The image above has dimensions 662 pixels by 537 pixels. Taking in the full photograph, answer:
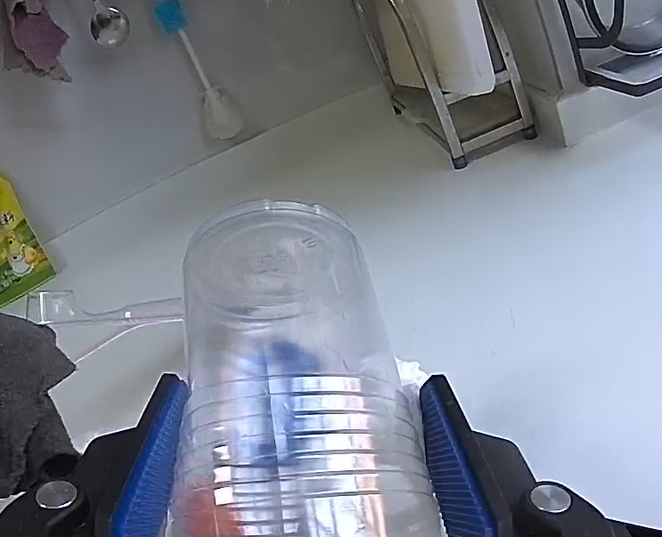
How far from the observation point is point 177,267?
516 millimetres

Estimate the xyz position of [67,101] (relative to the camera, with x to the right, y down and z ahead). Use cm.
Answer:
(-32.0, -20.4, 59.2)

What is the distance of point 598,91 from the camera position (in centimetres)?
38.7

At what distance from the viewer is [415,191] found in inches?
17.73

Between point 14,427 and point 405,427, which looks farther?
point 14,427

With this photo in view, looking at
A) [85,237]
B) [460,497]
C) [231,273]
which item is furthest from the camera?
[85,237]

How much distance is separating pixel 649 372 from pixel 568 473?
0.204ft

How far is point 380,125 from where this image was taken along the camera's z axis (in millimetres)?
624

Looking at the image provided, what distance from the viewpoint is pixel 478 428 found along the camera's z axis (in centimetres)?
23.3

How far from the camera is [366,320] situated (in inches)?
4.65

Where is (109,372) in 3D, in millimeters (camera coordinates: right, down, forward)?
(-173, 82, 399)

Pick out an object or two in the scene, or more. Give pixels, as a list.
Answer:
- ribbed clear plastic cup [291,424]

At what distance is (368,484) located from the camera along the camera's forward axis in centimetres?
9.3

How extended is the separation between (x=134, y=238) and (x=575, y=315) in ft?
1.756

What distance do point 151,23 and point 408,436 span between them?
598mm

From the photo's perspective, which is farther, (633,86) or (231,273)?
(633,86)

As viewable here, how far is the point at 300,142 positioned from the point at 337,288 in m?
0.547

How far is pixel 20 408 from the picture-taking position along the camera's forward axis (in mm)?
167
